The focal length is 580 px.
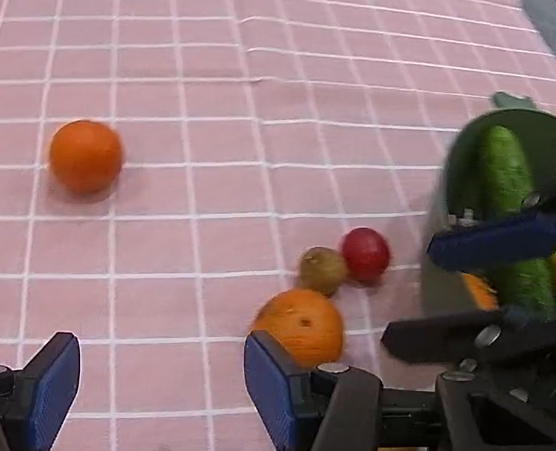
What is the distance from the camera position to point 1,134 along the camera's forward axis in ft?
1.093

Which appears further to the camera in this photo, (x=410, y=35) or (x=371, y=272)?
(x=410, y=35)

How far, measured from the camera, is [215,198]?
341 mm

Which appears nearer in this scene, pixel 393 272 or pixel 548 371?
pixel 548 371

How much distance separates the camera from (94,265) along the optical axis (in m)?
0.298

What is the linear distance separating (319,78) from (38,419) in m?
0.367

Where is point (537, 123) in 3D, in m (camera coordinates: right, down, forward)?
(0.167, -0.062, 0.335)

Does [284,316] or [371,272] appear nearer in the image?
[284,316]

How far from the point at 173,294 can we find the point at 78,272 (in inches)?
2.08

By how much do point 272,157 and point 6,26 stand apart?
0.233 meters

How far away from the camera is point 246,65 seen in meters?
0.415

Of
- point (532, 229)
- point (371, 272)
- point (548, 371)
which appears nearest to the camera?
point (548, 371)

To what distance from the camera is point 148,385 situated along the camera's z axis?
270 mm

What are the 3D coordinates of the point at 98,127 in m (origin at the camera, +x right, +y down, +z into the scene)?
(-0.099, -0.055, 0.305)

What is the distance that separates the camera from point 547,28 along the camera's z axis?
1409mm

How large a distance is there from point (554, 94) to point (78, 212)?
43.7cm

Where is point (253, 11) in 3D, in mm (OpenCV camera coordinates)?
(-16, -177, 456)

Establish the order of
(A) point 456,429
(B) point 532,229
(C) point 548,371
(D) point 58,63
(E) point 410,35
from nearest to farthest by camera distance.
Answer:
(A) point 456,429
(C) point 548,371
(B) point 532,229
(D) point 58,63
(E) point 410,35

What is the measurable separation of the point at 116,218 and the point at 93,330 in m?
0.070

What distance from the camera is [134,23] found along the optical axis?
0.418 meters

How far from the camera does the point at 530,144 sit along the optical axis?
34.0cm

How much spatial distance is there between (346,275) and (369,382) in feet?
0.752

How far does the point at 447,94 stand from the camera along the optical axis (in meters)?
0.451
